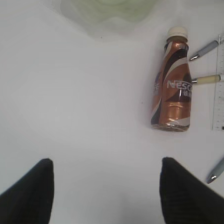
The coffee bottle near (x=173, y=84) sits 10.5 inches from the gripper's fingertips.
